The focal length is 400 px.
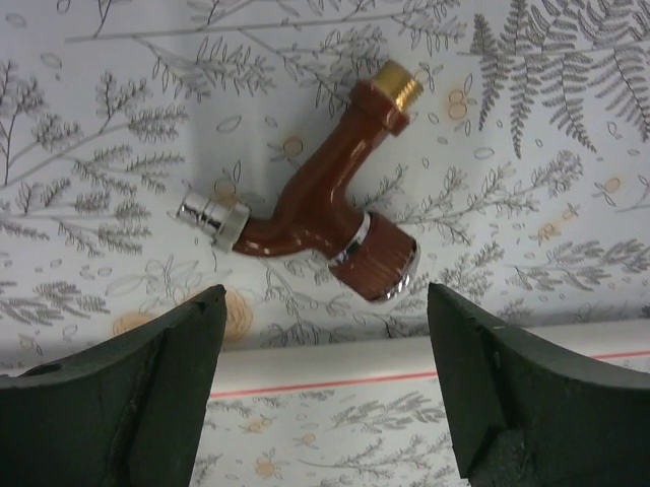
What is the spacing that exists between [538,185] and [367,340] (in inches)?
4.98

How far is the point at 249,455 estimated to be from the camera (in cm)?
27.1

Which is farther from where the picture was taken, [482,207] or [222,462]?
[222,462]

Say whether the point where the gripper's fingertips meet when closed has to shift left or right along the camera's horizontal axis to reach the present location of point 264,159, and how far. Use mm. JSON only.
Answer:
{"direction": "left", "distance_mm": 28}

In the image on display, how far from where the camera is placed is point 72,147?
6.49 inches

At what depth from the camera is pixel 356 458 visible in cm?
29.2

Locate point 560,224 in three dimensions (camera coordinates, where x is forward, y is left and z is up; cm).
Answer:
(22.4, -13.0, 1.1)

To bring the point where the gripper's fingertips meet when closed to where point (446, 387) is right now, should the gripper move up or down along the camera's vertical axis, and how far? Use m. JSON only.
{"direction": "down", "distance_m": 0.026}

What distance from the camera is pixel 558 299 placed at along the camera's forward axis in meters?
0.250

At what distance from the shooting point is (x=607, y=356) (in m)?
0.243

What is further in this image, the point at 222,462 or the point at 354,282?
the point at 222,462

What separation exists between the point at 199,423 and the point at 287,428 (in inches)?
6.35

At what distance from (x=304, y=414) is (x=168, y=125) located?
194 millimetres

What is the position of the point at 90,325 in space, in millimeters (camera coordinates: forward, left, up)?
(205, 125, -42)

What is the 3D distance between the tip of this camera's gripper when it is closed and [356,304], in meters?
0.080

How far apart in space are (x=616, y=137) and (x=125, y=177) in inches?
9.52

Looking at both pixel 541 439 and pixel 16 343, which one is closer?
pixel 541 439

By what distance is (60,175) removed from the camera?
16.9 centimetres

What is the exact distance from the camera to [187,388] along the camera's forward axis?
0.354 ft

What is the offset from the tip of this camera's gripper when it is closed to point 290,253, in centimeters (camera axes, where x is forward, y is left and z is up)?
(3.3, 1.6, 1.6)

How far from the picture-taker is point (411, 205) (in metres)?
0.203

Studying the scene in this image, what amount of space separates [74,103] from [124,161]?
2.8 cm

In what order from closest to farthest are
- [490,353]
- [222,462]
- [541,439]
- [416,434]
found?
1. [541,439]
2. [490,353]
3. [222,462]
4. [416,434]

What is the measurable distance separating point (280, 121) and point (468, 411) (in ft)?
0.438

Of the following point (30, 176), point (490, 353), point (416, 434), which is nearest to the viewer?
point (490, 353)

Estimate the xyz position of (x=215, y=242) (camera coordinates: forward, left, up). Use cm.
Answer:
(17.6, 5.1, 0.1)

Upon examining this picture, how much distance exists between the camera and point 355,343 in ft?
0.745
